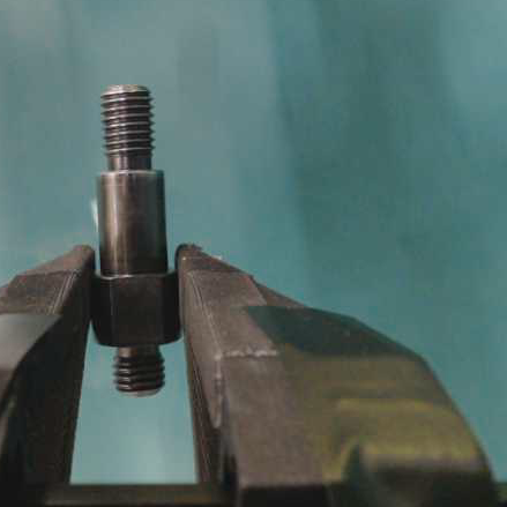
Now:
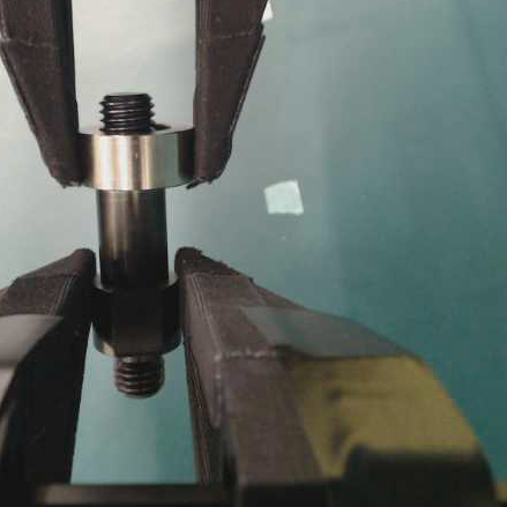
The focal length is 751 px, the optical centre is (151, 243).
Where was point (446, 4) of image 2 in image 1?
out of view
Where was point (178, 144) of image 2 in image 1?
moved
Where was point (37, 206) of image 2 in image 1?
out of view
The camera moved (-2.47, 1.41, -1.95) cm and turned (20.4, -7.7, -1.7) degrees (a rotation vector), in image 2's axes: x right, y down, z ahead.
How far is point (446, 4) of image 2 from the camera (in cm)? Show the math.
Match in image 1: out of view, so can't triangulate
Estimated depth: about 21.1 cm
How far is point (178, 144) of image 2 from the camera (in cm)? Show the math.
Match in image 1: it moved, so can't triangulate
Estimated depth: about 14.4 cm
